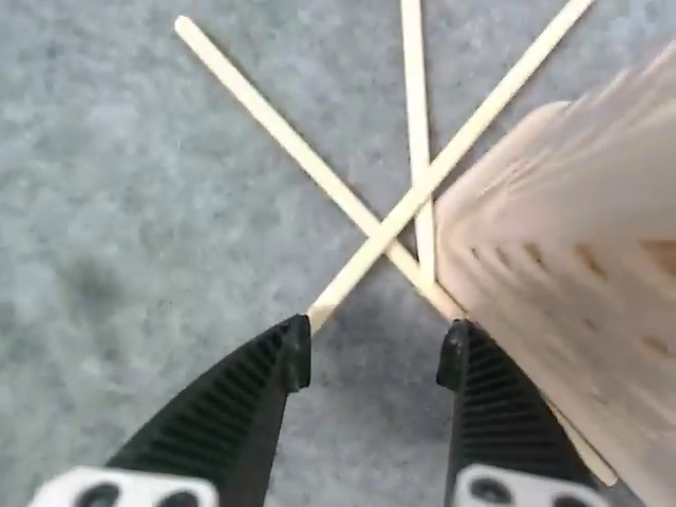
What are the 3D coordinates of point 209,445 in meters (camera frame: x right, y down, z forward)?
(-0.025, 0.034, 0.086)

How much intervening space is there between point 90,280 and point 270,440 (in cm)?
7.7

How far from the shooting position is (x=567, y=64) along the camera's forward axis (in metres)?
0.153

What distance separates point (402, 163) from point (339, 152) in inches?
0.78

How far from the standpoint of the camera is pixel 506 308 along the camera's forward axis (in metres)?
0.122

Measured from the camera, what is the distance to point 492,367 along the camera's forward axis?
0.351 ft

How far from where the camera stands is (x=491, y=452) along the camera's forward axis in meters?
0.083

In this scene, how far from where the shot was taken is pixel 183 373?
140 millimetres

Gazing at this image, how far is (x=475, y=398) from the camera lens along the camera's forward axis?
0.097 meters

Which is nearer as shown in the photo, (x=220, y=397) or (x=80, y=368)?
(x=220, y=397)

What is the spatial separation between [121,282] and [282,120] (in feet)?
0.221

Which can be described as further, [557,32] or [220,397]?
[557,32]

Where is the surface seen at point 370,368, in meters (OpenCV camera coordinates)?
(0.007, 0.035, 0.145)

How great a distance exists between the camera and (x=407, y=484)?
0.144m

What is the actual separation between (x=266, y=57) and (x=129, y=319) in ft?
0.290

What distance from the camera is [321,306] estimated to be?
0.473 feet

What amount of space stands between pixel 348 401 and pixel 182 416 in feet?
0.204

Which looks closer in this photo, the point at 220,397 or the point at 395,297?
the point at 220,397

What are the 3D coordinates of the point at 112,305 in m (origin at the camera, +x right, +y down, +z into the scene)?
(-0.069, 0.015, 0.139)

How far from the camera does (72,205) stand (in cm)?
14.0

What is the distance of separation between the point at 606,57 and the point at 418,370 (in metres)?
0.117
